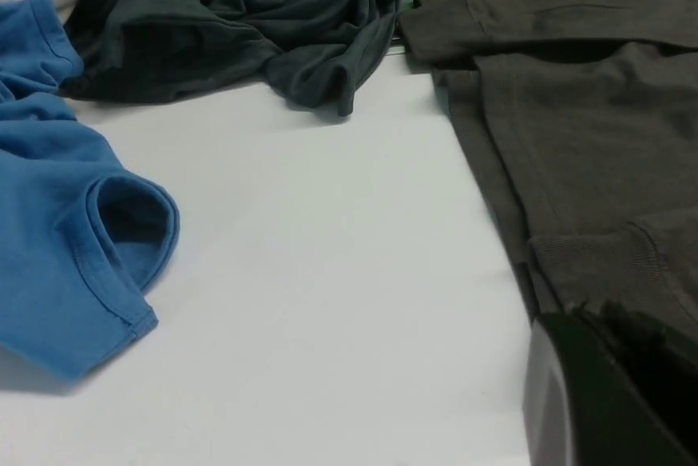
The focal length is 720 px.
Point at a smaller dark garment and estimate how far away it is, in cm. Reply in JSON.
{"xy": [274, 11], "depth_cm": 51.6}
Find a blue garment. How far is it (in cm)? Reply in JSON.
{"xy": [25, 233], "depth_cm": 32.9}
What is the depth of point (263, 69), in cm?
51.5
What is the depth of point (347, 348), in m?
0.31
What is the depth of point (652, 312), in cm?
30.4
